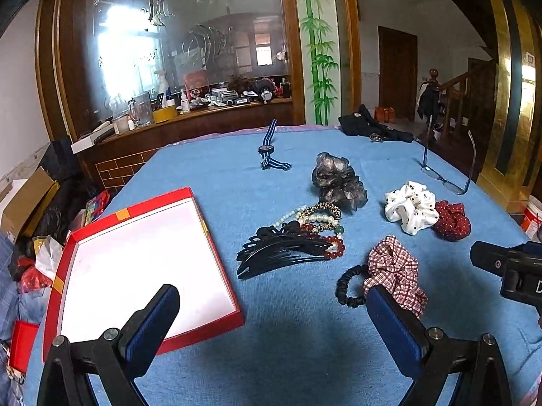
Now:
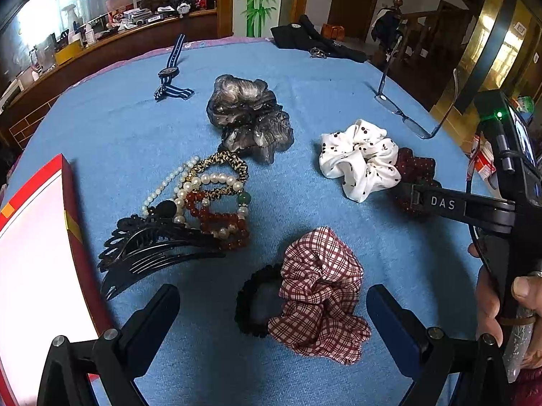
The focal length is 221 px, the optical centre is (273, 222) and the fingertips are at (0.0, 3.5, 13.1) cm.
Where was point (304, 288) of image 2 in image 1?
[384, 266]
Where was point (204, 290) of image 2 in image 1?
[315, 279]
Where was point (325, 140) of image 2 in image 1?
[387, 197]
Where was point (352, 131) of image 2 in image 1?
[404, 189]
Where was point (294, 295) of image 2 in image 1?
[378, 269]
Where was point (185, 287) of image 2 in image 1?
[301, 277]
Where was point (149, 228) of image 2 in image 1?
[281, 237]
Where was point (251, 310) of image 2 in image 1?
[346, 290]
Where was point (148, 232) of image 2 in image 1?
[280, 240]
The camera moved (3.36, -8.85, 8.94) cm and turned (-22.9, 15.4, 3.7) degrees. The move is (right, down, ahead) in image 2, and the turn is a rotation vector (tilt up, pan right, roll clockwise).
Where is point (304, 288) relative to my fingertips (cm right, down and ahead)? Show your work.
In image 1: (384, 266)
Lens distortion: noticeable, but triangulation still works here
Corrected for the turn = (384, 266) rotated by (22.9, -15.4, -3.7) degrees = (317, 171)
Shift in y = 171 − 288 = -117 px
Pixels from centre = 171 − 222 = -51 px
Depth = (focal length × move down − pixels from centre × move ahead) / shift = (221 × (-8.85) − (-51) × 8.94) / (-117) = (-1955.85 − (-455.94)) / (-117) = -1499.91 / (-117) = 12.8 cm
Right of the camera ≈ 1.9 cm
Down from the camera ≈ 4.0 cm
From the fingertips = (right, down, depth) − fingertips = (1.9, 4.0, 12.8) − (0.0, 3.5, 13.1) = (1.9, 0.5, -0.3) cm
Would the fingertips close on that exact spot? yes
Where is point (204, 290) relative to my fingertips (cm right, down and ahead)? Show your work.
In image 1: (315, 279)
Lens distortion: small
Corrected for the turn = (315, 279) rotated by (22.9, -15.4, -3.7) degrees = (255, 188)
Shift in y = 188 − 290 = -102 px
Pixels from centre = 188 − 222 = -34 px
Depth = (focal length × move down − pixels from centre × move ahead) / shift = (221 × (-8.85) − (-34) × 8.94) / (-102) = (-1955.85 − (-303.96)) / (-102) = -1651.89 / (-102) = 16.2 cm
Right of the camera ≈ -5.5 cm
Down from the camera ≈ 5.4 cm
From the fingertips = (right, down, depth) − fingertips = (-5.5, 5.4, 16.2) − (0.0, 3.5, 13.1) = (-5.5, 1.9, 3.1) cm
Would the fingertips close on that exact spot? no
